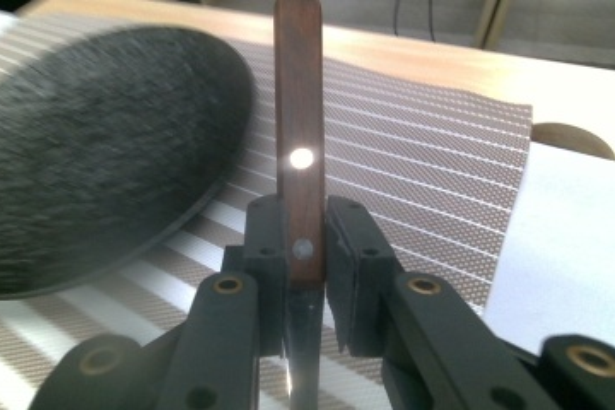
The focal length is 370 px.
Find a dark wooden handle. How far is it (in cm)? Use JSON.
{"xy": [298, 19], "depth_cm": 9.8}
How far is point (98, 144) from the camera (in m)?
0.227
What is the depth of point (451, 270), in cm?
15.6
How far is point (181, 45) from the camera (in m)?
0.253
